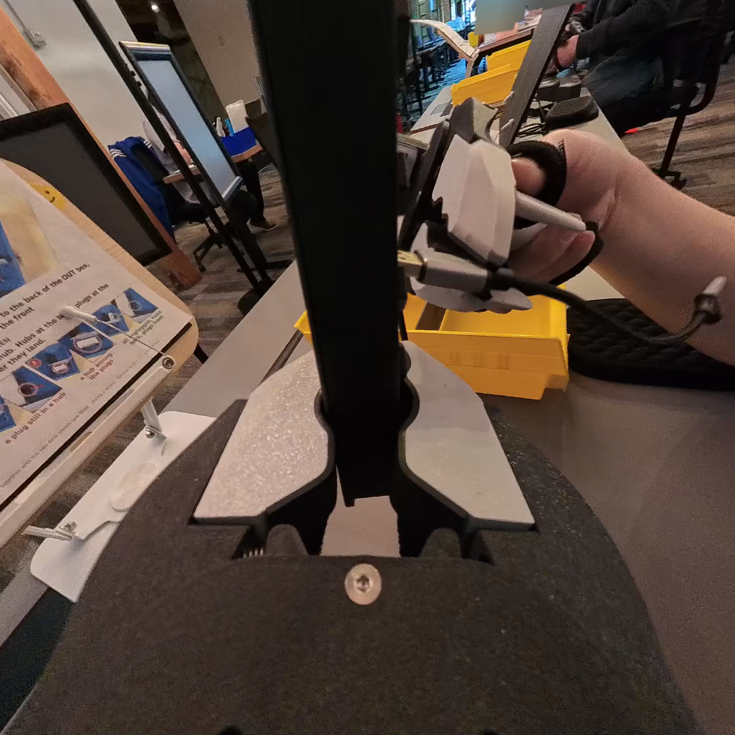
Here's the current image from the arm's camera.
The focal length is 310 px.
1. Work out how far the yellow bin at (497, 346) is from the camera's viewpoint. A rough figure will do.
~0.29 metres
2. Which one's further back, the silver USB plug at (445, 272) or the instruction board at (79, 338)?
The instruction board
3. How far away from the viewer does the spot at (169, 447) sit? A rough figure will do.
~0.43 metres
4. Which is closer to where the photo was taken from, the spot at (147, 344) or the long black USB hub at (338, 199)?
The long black USB hub at (338, 199)
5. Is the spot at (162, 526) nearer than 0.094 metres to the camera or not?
Yes
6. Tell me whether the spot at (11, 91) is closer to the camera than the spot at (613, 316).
No
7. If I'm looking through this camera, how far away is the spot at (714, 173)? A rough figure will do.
~1.79 metres
